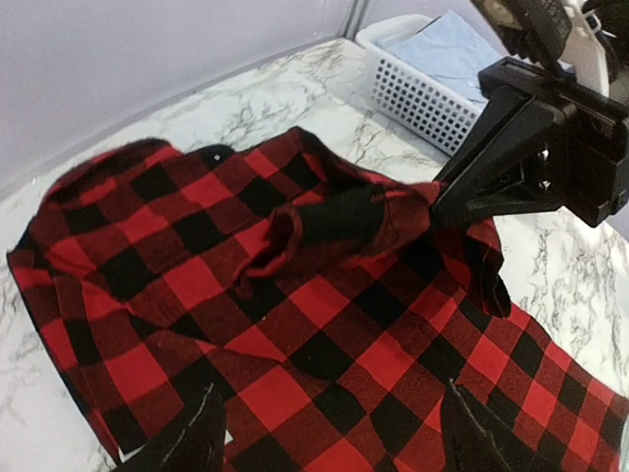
How far do I shift left or right to line up with the white slotted plastic basket at (400, 90)? Roughly is fine. 9 cm to the right
how far ahead along the gripper direction is the white slotted plastic basket at (400, 90)
Roughly is fine. 44 cm
For the hand to aim right at the white slotted plastic basket at (400, 90), up or down according to its camera? up
